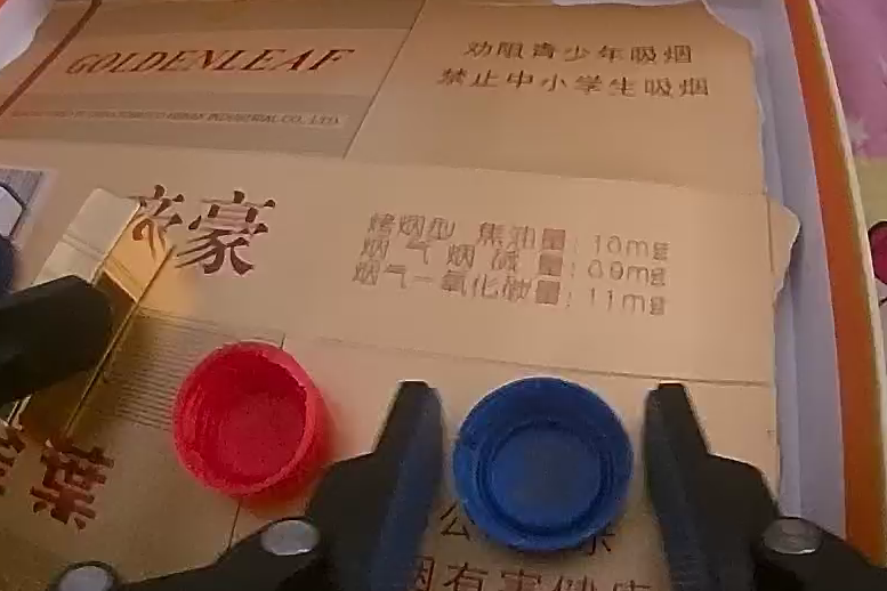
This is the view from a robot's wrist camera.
Query: To grab the gold block at pixel (105, 256) from the side while staying clear of the red cap at pixel (250, 429), approach from its left or right side, camera's view?
Result: left
Query: After rotating the image a quarter turn to the left, would the gold block at pixel (105, 256) sit below or above the blue cap at pixel (545, 463)?
Result: below
Query: If the blue cap at pixel (545, 463) shifted slightly left in the frame, would the horizontal distance between the blue cap at pixel (545, 463) and the red cap at pixel (250, 429) shrink?
Result: yes
